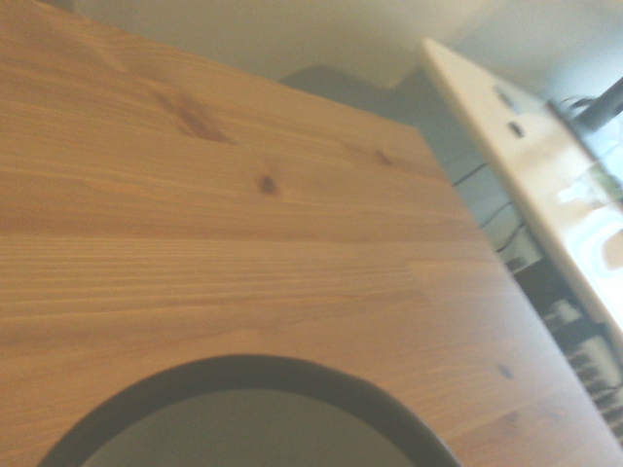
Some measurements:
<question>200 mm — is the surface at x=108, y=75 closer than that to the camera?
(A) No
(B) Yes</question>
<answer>A</answer>
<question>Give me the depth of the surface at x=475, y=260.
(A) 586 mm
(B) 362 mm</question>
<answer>A</answer>
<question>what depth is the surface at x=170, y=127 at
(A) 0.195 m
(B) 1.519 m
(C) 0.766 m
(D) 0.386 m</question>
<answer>D</answer>
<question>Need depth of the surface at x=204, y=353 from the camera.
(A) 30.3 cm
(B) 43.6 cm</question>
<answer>A</answer>
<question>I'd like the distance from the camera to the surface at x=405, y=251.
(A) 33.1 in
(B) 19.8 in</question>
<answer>B</answer>
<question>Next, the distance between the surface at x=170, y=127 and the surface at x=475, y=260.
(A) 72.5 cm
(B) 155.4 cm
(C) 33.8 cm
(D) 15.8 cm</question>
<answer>C</answer>
